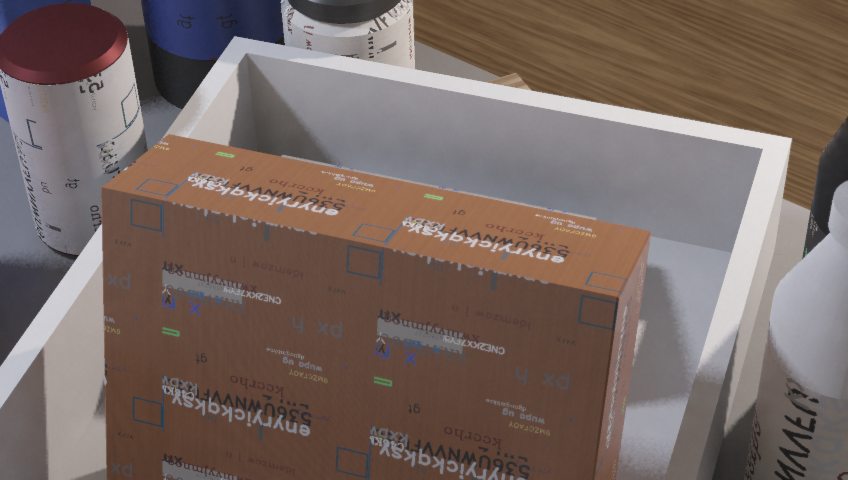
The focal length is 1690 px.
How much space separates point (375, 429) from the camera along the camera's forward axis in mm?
677

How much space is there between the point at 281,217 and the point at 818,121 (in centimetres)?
168.0

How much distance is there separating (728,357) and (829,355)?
0.272 ft

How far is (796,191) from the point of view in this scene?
6.982 feet

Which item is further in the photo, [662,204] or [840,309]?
[662,204]

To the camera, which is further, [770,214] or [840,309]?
[770,214]

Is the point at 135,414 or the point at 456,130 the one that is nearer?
the point at 135,414

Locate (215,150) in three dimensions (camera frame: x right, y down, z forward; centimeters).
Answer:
(-8.8, -3.8, 71.1)

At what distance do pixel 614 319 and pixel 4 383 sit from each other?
10.79 inches

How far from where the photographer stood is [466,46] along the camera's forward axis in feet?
7.786

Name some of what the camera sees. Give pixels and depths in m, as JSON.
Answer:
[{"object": "can", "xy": [70, 114], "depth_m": 0.828}]

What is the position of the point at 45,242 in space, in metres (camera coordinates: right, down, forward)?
(-0.201, 0.001, 0.898)

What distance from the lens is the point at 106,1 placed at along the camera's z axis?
3.520ft

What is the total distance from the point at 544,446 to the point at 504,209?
0.096 metres

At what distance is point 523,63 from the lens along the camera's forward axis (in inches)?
92.14

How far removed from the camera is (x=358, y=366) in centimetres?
66.8

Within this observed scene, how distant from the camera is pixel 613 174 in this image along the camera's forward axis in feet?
2.867

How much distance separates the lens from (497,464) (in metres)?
0.666
